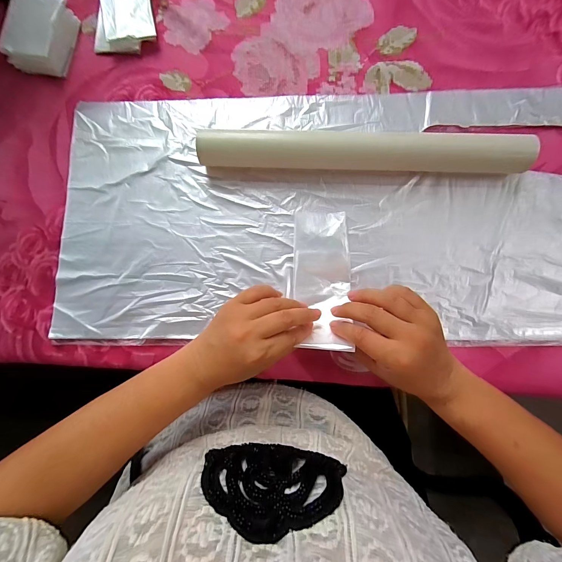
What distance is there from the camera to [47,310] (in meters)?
0.329

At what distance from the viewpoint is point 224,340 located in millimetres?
255

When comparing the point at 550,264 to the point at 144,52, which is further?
the point at 144,52

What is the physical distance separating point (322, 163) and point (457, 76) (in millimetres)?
196

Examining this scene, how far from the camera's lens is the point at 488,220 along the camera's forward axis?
0.321 meters

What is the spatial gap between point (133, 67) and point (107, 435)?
1.371ft

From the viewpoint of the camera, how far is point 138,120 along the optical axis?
34.5 cm

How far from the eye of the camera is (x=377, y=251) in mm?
325

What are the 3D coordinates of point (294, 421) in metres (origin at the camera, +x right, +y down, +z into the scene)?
(0.014, 0.150, 0.313)

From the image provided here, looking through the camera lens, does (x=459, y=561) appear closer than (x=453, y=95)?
Yes

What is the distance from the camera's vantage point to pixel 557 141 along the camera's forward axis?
1.059 feet

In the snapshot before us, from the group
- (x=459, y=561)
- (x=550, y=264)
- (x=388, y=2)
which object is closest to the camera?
(x=459, y=561)

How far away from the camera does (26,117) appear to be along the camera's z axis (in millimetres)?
346

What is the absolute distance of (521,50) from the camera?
0.334 metres

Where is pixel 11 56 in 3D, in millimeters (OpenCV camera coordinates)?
(-328, -274, 332)

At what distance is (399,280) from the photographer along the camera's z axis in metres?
0.321

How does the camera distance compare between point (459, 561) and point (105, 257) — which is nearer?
point (459, 561)

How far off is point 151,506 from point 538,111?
0.529 metres

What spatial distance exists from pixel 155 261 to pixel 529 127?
18.19 inches

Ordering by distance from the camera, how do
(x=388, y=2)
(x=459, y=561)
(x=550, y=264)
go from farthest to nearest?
(x=388, y=2), (x=550, y=264), (x=459, y=561)

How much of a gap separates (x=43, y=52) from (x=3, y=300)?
301 millimetres

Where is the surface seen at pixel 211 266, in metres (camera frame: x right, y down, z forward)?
(-0.081, -0.018, 0.330)

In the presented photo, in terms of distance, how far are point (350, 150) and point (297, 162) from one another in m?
0.065
